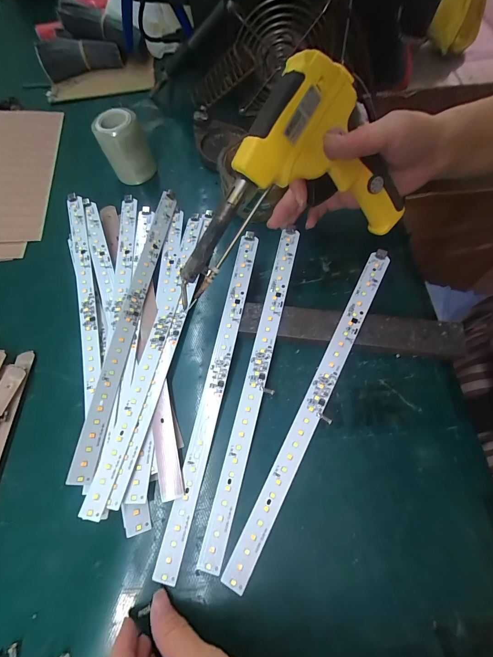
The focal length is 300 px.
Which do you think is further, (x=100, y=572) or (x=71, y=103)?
(x=71, y=103)

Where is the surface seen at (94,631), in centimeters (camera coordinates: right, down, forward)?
(-10.1, 20.3, 20.1)

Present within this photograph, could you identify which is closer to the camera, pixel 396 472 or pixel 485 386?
pixel 396 472

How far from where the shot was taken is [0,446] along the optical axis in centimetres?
25.1

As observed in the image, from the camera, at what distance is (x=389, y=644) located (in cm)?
18.6

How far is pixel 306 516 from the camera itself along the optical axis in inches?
8.53

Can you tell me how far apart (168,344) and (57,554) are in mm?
174

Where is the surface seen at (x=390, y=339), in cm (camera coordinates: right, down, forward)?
(12.3, 1.0, 25.1)

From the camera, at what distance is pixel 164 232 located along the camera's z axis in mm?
315

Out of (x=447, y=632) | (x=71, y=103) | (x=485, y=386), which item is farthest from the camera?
(x=71, y=103)

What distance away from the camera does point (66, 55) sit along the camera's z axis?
16.29 inches

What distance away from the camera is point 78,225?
314 mm

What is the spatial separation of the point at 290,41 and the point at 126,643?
53.1 centimetres

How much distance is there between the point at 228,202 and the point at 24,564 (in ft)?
0.99

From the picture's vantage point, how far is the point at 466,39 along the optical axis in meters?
1.54

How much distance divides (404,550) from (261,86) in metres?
0.48

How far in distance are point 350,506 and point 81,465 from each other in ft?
0.66

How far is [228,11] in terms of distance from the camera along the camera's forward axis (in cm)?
29.8

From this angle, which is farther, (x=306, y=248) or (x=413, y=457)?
(x=306, y=248)

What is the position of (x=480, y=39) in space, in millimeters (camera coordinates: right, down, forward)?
(1194, -1470, 1494)

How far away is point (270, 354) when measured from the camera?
25.8 cm

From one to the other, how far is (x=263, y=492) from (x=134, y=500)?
0.311ft

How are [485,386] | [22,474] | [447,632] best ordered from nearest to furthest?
[447,632], [22,474], [485,386]
